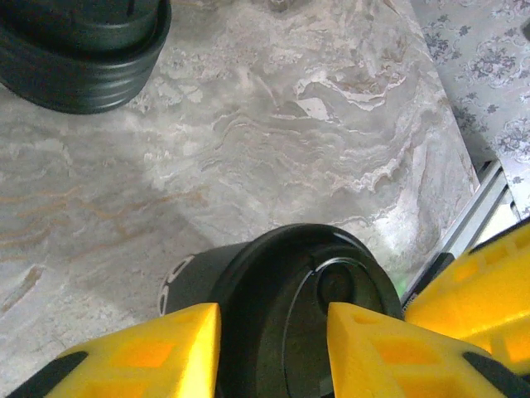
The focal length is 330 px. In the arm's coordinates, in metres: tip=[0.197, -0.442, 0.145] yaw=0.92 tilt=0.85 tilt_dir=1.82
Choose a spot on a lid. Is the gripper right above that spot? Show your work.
Lid: at (290, 290)
Spot straight below the gripper: (269, 320)
Offset right in the picture ~ 0.008 m
Offset up in the picture ~ 0.008 m
Picture right, in the arm's axes = (cos(yaw), sin(yaw)) = (cos(0.92), sin(0.92)) = (0.606, 0.796)
Picture up, in the arm's axes = (-sin(yaw), cos(yaw)) = (-0.796, 0.606)
Move = offset right * picture right + offset up * picture up = 0.008 * (0.606, 0.796) + 0.008 * (-0.796, 0.606) = (-0.002, 0.011) m
Goal = tip + move = (0.197, -0.442) + (-0.002, 0.011) = (0.195, -0.431) m
Length of the move = sqrt((-0.002)**2 + 0.011**2) = 0.011 m
Lined up (within 0.02 m)? 0.011 < 0.02, so yes
